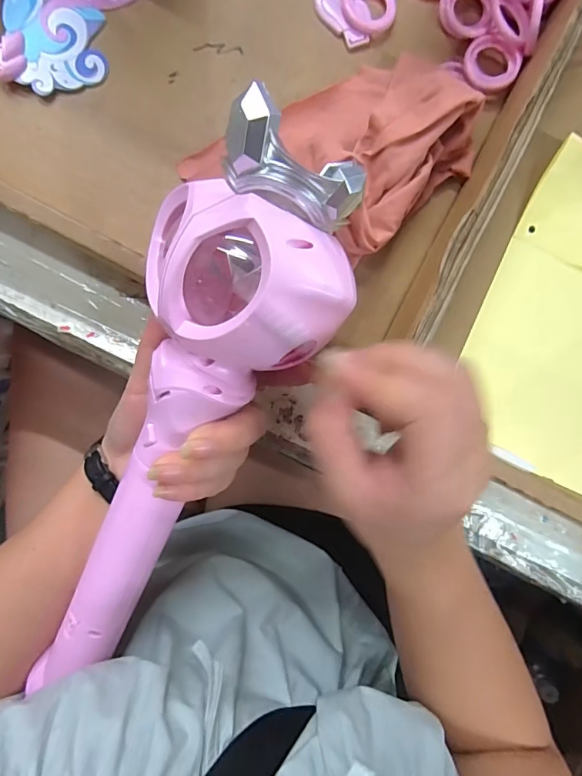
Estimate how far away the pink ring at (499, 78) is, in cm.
32.3
